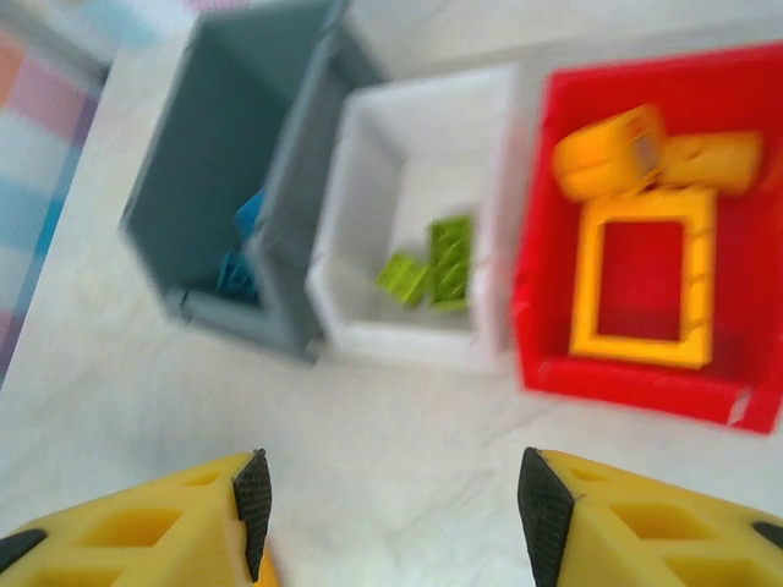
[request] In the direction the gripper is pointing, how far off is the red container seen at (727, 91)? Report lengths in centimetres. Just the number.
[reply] 19.6
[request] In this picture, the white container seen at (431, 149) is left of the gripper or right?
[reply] right
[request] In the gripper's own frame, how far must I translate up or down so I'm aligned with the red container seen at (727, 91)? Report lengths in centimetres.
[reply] up: 5.9
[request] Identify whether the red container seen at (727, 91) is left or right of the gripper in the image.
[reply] right
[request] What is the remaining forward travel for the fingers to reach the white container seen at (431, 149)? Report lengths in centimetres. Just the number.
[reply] 32.0
